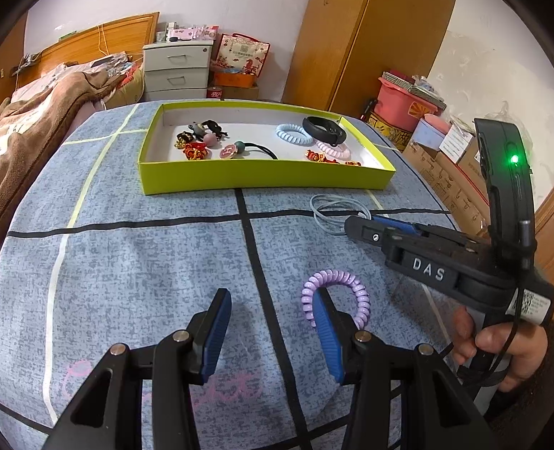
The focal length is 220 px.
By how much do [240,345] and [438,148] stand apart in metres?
1.074

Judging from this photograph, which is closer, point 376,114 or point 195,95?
point 376,114

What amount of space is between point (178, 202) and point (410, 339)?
0.217 meters

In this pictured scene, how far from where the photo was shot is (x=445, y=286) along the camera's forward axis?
0.082 meters

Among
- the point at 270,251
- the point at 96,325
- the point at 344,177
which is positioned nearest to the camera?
the point at 96,325

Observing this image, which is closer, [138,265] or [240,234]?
[138,265]

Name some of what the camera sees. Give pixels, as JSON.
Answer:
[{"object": "purple coil band", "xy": [340, 289]}]

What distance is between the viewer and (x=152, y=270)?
126 millimetres

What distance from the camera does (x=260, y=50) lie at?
3.840 ft

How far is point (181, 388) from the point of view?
4.7 cm

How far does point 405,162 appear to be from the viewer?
348 mm

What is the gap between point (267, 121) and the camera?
0.971 feet

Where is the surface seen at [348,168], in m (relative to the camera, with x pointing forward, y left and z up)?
(0.211, -0.073, 0.057)

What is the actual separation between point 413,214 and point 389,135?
3.001 ft

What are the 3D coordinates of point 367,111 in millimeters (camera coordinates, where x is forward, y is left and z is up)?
(979, -472, 598)

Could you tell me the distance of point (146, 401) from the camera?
0.071 meters

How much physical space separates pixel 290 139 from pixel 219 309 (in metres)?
0.231

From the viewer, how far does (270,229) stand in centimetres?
17.0
